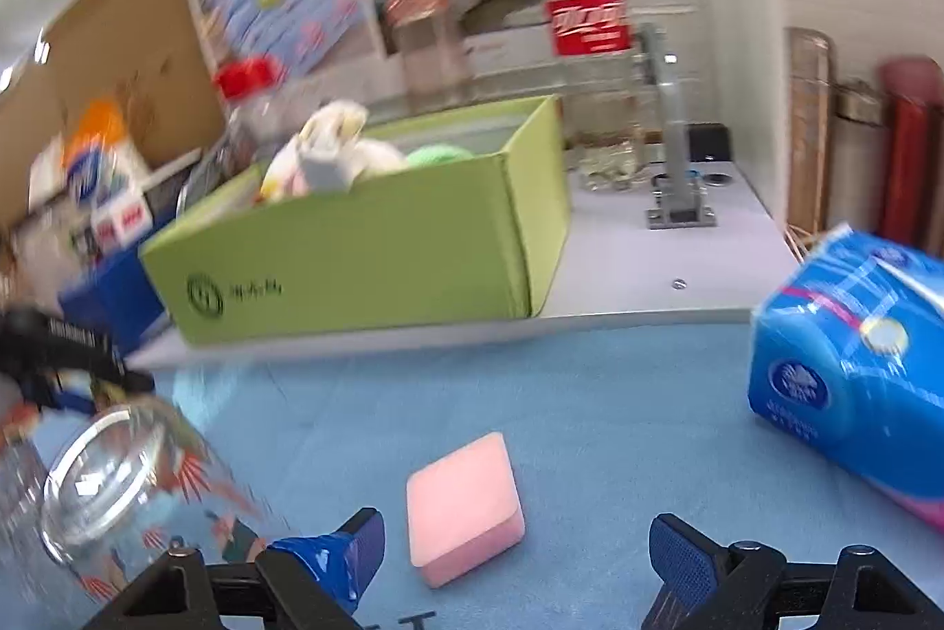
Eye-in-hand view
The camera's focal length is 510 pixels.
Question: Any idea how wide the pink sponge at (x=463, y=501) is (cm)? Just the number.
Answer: 4.3

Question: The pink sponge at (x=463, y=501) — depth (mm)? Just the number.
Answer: 184

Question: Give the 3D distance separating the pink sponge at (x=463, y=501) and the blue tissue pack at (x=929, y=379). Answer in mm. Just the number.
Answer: 171

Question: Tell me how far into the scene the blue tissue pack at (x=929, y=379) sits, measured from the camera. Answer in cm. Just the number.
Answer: 13.0

